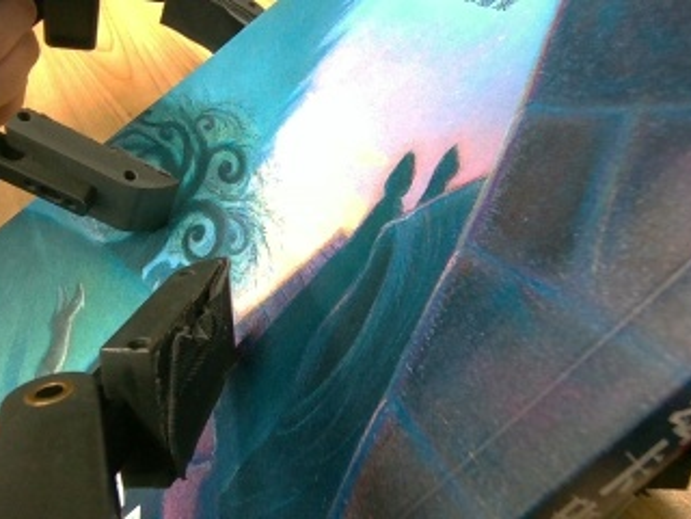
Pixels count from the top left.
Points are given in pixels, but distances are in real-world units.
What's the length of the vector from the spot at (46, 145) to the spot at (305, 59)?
About 73 mm
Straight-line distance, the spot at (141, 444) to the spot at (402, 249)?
About 55 mm
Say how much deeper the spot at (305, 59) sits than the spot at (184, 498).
About 54 mm
